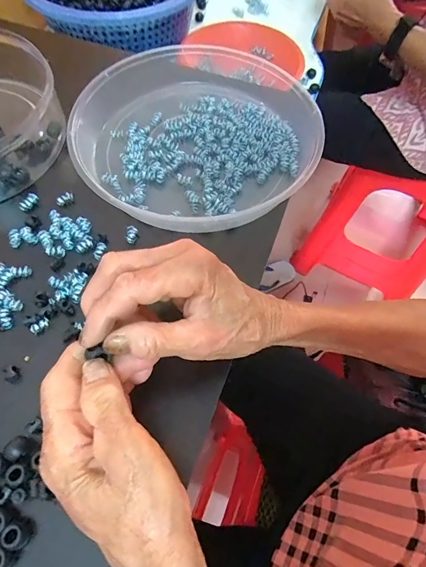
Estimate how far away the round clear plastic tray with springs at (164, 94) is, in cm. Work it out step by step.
Endpoints: (66, 135), (325, 135)
Actual span ≈ 26.0 cm
Span in pixels = 325 - 66 = 259 px
Focal length ≈ 370 px
Distance from the camera = focal length × actual span / span in pixels = 370 × 26.0 / 259 = 37.1 cm
